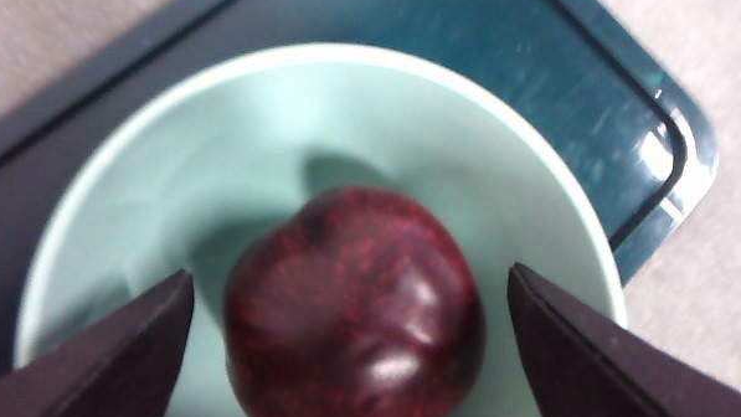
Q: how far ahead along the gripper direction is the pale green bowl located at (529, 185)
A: 1.4 cm
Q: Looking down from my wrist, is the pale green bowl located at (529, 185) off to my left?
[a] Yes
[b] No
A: b
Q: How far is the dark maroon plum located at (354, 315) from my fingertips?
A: 1.2 cm
